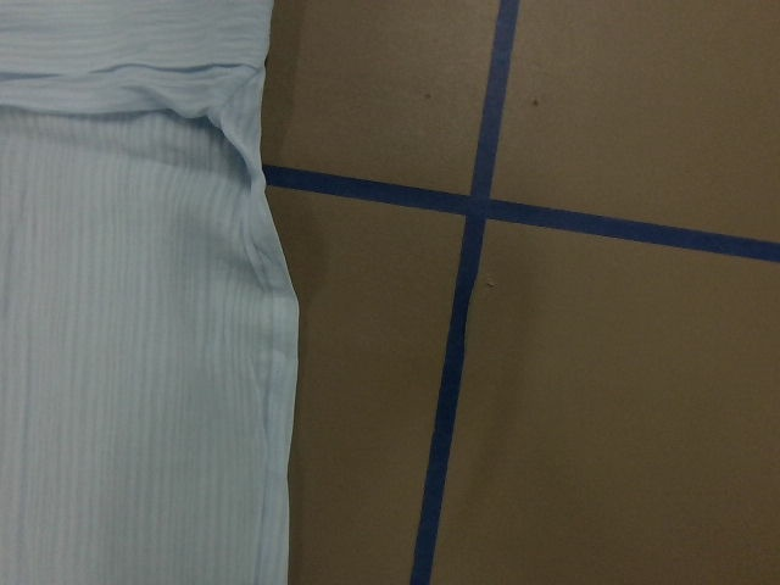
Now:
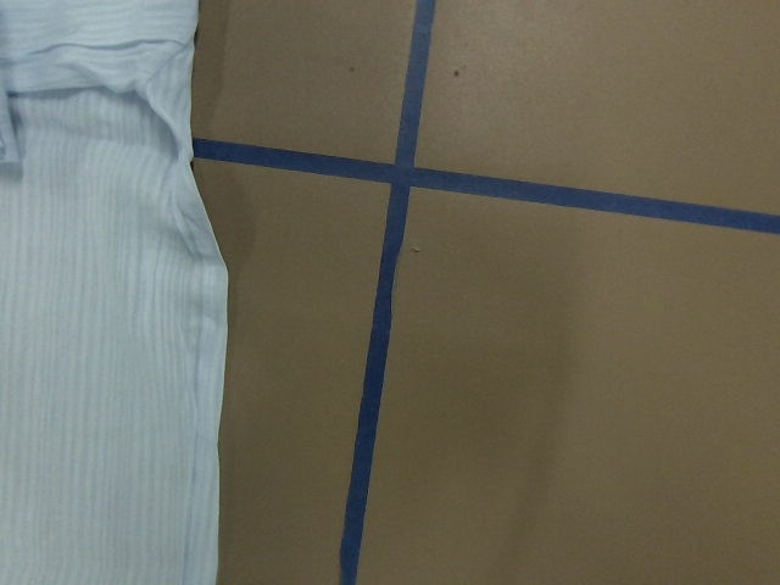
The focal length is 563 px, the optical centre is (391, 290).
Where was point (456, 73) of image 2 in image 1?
[535, 103]
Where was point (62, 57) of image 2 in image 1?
[128, 79]
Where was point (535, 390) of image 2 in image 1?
[607, 429]
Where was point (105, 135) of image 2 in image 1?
[171, 160]
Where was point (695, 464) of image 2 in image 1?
[761, 503]
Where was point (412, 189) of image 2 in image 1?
[488, 221]
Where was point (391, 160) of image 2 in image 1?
[468, 191]
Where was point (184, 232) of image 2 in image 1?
[256, 264]
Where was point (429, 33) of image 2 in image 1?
[507, 60]
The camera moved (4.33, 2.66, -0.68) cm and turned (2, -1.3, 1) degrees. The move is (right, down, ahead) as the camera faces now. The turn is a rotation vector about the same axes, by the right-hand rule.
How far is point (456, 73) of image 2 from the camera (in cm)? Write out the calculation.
Match in image 1: (535, 103)
Lens distortion: small
Without the rotation = (535, 103) rotated by (-2, 1.3, -1) degrees = (544, 121)
Shift in x = 544 − 456 = 88 px
Pixels from centre = 544 − 391 = 153 px
Depth = (focal length × move right − pixels from centre × move ahead) ÷ shift = (563 × 4.33 − 153 × (-0.68)) ÷ 88 = (2437.79 − (-104.04)) ÷ 88 = 2541.83 ÷ 88 = 28.9 cm
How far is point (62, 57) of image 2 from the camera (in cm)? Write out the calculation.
Match in image 1: (128, 79)
Lens distortion: small
Without the rotation = (128, 79) rotated by (-2, 1.3, -1) degrees = (143, 108)
Shift in x = 143 − 62 = 81 px
Pixels from centre = 143 − 391 = -248 px
Depth = (focal length × move right − pixels from centre × move ahead) ÷ shift = (563 × 4.33 − (-248) × (-0.68)) ÷ 81 = (2437.79 − 168.64) ÷ 81 = 2269.15 ÷ 81 = 28.0 cm
